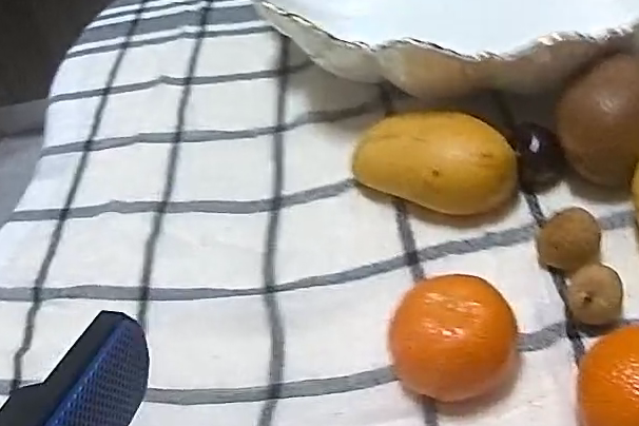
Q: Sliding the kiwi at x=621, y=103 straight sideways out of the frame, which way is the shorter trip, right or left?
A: right
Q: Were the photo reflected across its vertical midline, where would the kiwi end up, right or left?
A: left
